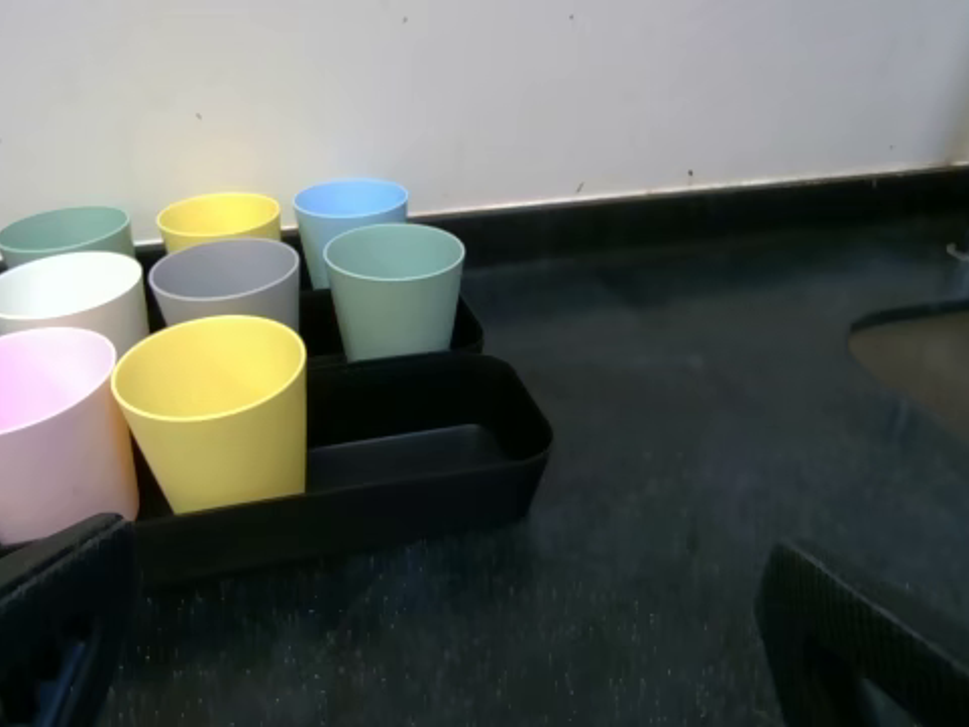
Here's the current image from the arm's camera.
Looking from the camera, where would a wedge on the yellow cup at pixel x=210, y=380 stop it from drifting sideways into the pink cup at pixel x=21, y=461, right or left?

left

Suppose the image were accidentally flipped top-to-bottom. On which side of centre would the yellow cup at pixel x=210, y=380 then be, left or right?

left

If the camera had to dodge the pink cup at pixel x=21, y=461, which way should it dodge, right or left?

right

